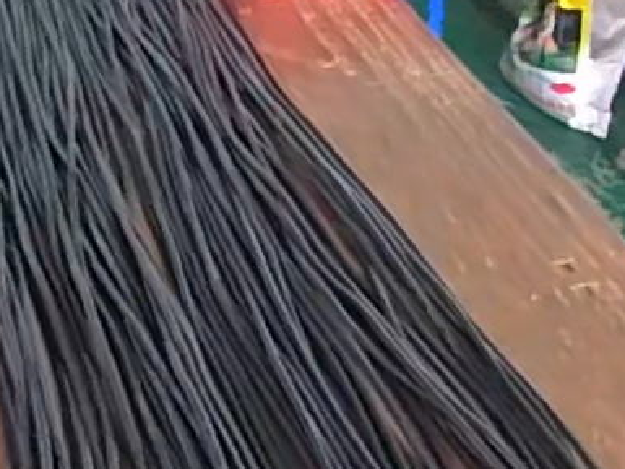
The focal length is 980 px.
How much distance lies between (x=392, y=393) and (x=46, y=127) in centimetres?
60.1

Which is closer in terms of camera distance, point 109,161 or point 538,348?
point 538,348

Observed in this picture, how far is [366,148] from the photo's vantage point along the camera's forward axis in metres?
1.362

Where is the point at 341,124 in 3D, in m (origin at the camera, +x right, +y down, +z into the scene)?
(0.042, -0.158, 1.398)

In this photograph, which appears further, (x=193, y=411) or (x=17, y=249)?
(x=17, y=249)

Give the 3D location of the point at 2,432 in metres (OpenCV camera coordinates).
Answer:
(-0.296, 0.189, 0.930)

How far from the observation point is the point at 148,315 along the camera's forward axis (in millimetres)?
1056

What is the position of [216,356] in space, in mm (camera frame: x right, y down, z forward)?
(-100, 127, 1022)

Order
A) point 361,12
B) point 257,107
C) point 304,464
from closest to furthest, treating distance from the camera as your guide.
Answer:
point 304,464 < point 257,107 < point 361,12

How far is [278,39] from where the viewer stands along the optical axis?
1547 mm

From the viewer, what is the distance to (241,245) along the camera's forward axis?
1.159 m

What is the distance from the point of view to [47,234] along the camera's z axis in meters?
1.131

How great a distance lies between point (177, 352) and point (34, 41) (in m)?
0.658

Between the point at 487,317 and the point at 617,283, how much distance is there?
6.85 inches

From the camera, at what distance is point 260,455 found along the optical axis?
928 millimetres

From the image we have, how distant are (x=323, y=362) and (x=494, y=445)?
0.636ft

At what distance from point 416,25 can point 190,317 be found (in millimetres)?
774

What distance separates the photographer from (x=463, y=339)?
107.4 centimetres

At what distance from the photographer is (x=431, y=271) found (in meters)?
1.164

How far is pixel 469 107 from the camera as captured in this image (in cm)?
146.4

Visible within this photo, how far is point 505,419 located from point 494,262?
263 millimetres

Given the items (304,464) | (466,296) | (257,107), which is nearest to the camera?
(304,464)

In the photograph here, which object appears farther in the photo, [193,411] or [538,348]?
[538,348]
